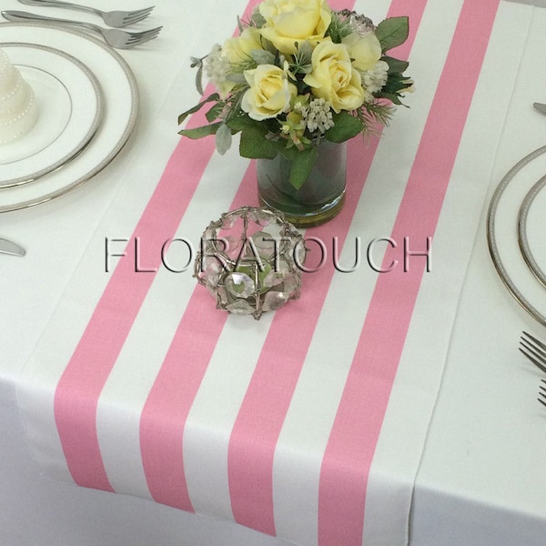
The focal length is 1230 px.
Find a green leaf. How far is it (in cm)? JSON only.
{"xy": [258, 144], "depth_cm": 108.4}
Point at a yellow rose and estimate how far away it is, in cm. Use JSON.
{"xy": [335, 76], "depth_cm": 104.2}
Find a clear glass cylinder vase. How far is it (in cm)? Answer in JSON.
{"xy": [312, 190], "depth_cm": 118.1}
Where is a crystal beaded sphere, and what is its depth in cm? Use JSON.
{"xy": [251, 261], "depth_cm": 115.2}
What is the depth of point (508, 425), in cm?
107.5
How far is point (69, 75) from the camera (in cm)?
131.2
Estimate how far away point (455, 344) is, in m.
1.131
